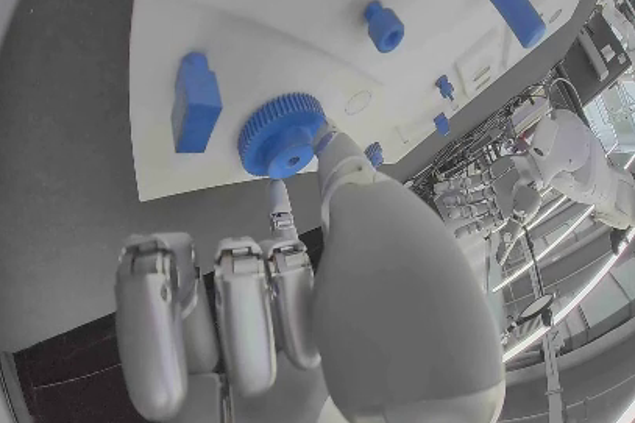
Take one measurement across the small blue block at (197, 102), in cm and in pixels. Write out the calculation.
Actual size ≈ 3.1 cm
Edges: (197, 52), (197, 152)
Apparent size = 152 − 52 = 100 px
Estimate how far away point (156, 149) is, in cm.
8.3
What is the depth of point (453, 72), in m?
0.180
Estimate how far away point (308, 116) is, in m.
0.120
